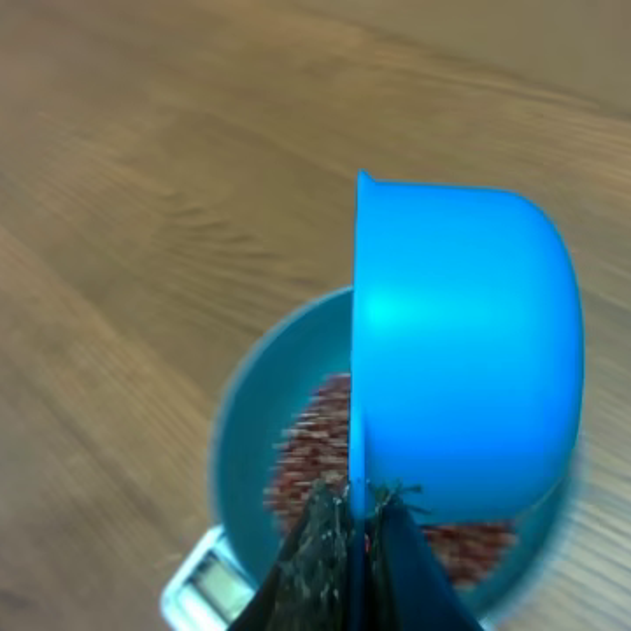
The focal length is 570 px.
Input: Is the target, the scoop at 472,349, left or right of where the fingers are?
Output: right
Input: Along the approach direction, how far is the bowl at 239,439 past the fingertips? Use m. Leave out the unit.
Output: 0.161
Input: Along the gripper frame's vertical axis, how far is the scoop at 472,349 from where the gripper points? Use m. Leave out the unit. Use signs: + is up.
Output: 0.021
Input: Compared with the jaws, is the bowl at 239,439 on the left or the right?
Output: left
